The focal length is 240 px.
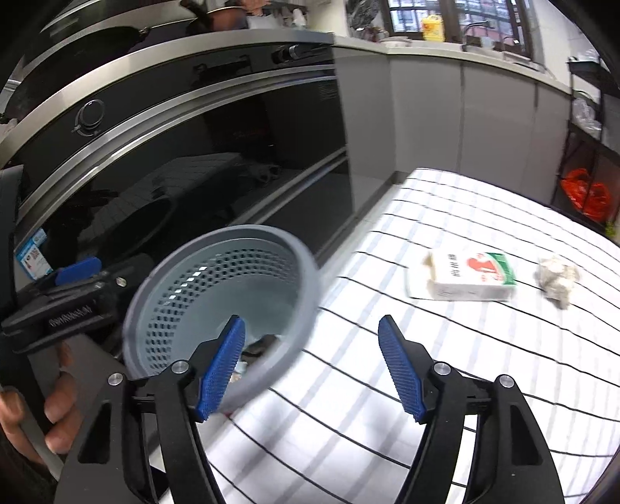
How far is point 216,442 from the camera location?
0.503 feet

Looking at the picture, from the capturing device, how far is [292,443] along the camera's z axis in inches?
5.93

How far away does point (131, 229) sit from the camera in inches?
12.59

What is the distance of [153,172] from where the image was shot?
1.040 feet

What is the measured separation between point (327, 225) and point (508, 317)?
682mm

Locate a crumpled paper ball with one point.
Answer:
[558, 279]

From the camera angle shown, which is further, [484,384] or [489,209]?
[489,209]

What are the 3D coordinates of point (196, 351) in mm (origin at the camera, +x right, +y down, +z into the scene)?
(-46, 35, 83)

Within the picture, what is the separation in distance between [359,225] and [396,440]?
94.8cm

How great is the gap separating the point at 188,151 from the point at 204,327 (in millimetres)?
320

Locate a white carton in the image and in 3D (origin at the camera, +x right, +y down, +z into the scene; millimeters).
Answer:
(469, 277), at (160, 13, 204)

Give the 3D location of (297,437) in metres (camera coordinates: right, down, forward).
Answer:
(-0.011, 0.138, 0.155)

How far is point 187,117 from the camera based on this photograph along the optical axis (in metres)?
0.32

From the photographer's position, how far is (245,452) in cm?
14.6

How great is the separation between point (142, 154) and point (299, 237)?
19.62 inches

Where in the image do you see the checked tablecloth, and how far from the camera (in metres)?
(388, 388), 0.173 metres

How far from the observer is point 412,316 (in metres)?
0.22

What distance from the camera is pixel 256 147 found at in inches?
18.60

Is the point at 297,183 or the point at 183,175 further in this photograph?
the point at 297,183

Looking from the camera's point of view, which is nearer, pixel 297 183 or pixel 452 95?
pixel 297 183
